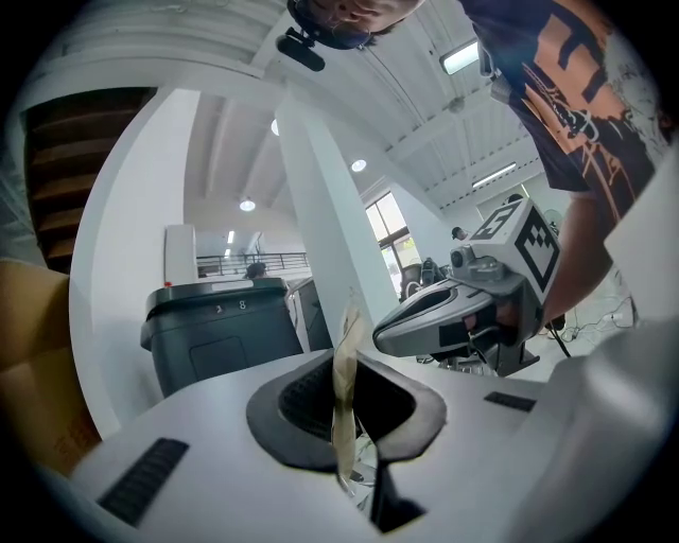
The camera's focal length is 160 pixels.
**Question:** What is the distance between the camera and pixel 237,348? Give it in inches. Use a full sentence.
**Answer:** Along the camera's viewing axis, pixel 237,348 is 16.4in out.

**Question:** How far is the thin beige toothbrush at 344,414 from where the picture was taken? Give it in inches. Use a full sentence.
**Answer:** The thin beige toothbrush at 344,414 is at a depth of 3.2in.

**Question:** how far is it the thin beige toothbrush at 344,414 to pixel 299,172
Give it in inches. Use a full sentence.
**Answer:** The estimated distance from pixel 299,172 to the thin beige toothbrush at 344,414 is 32.3in.

**Question:** Tell me which of pixel 455,143 and pixel 381,370 sits nearer to the lens. Use a full sentence.
**Answer:** Looking at pixel 455,143 and pixel 381,370, the camera sits closer to pixel 381,370.

